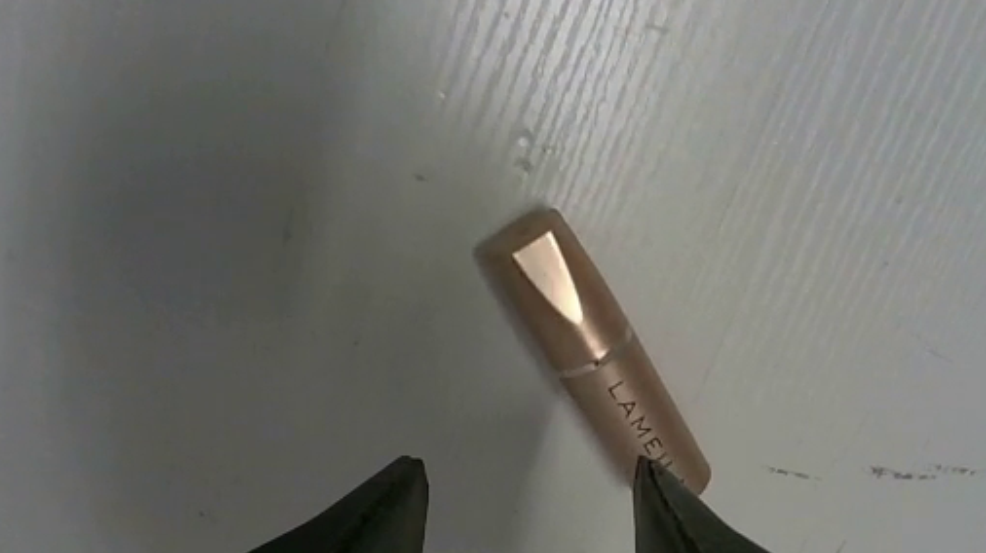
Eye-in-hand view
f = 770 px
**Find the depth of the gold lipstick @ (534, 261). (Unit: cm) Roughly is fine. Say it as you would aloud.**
Sixteen centimetres

